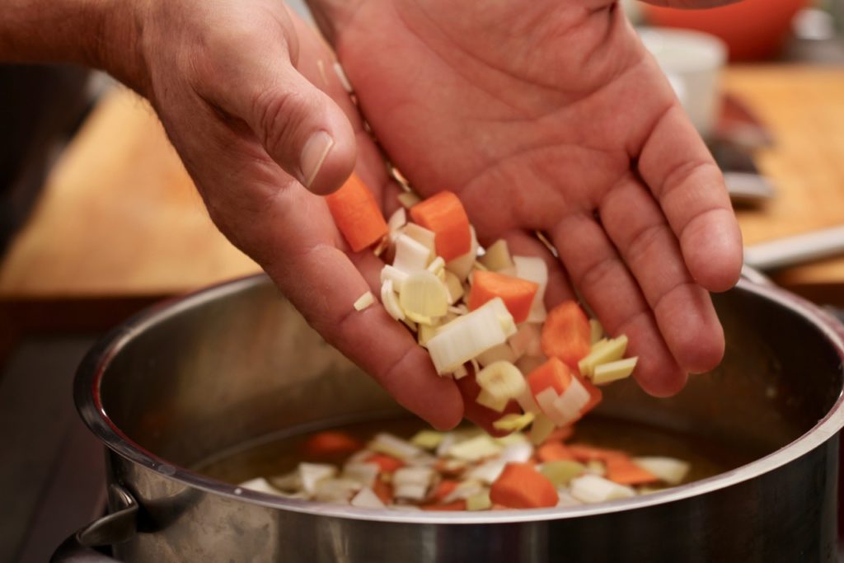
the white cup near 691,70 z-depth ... 101.0 cm.
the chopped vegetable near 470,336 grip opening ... 1.4 cm.
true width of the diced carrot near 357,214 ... 1.7 cm.
